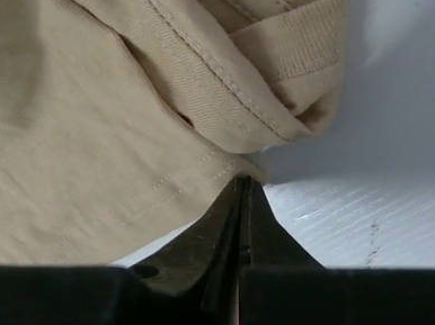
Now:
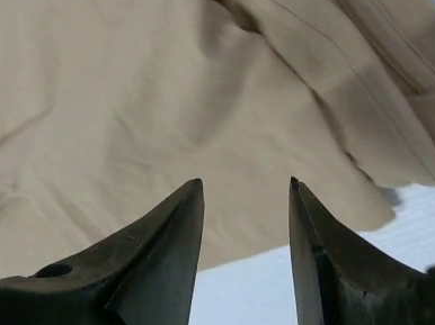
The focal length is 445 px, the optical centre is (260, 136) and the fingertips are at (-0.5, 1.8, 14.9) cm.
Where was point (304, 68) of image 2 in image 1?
[99, 5]
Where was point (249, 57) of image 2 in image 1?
[27, 1]
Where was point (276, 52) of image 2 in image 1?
out of view
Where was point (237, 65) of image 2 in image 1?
[8, 14]
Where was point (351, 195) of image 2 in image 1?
[202, 166]
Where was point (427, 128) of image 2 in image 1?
[258, 66]
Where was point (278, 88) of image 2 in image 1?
[80, 38]
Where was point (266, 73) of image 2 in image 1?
[57, 20]
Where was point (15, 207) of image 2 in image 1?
out of view
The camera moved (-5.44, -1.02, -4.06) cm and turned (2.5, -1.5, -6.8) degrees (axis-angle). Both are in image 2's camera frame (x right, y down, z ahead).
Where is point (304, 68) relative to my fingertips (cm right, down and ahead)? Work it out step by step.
Same point in image 1: (99, 5)
Lens distortion: small
With the camera's turn undone = (99, 5) rotated by (-2.5, 1.5, 6.8) degrees = (129, 10)
Parallax in x = 129 - 304 = -175 px
Pixels from centre = 129 - 260 = -131 px
Depth = (focal length * move right - pixels from centre * move ahead) / parallax = (445 * (-5.44) - (-131) * (-4.06)) / (-175) = (-2420.8 - 531.86) / (-175) = -2952.66 / (-175) = 16.9 cm
Right of the camera = (x - centre x) * depth / focal length = (304 - 260) * 16.9 / 445 = 1.7 cm
Down from the camera = (y - centre y) * depth / focal length = (68 - 136) * 16.9 / 445 = -2.6 cm
From the fingertips = (right, down, depth) - fingertips = (1.7, -2.6, 16.9) - (-0.5, 1.8, 14.9) = (2.2, -4.4, 2.0) cm
Between the fingers? no
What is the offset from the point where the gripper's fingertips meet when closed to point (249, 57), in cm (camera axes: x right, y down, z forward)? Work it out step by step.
Same point in image 1: (27, 1)
Lens distortion: small
With the camera's turn undone = (27, 1) rotated by (-2.5, 1.5, 6.8) degrees = (61, -2)
Parallax in x = 61 - 249 = -188 px
Pixels from centre = 61 - 260 = -199 px
Depth = (focal length * move right - pixels from centre * move ahead) / parallax = (445 * (-5.44) - (-199) * (-4.06)) / (-188) = (-2420.8 - 807.94) / (-188) = -3228.74 / (-188) = 17.2 cm
Right of the camera = (x - centre x) * depth / focal length = (249 - 260) * 17.2 / 445 = -0.4 cm
Down from the camera = (y - centre y) * depth / focal length = (57 - 136) * 17.2 / 445 = -3.1 cm
From the fingertips = (right, down, depth) - fingertips = (-0.4, -3.1, 17.2) - (-0.5, 1.8, 14.9) = (0.1, -4.9, 2.3) cm
Between the fingers? no
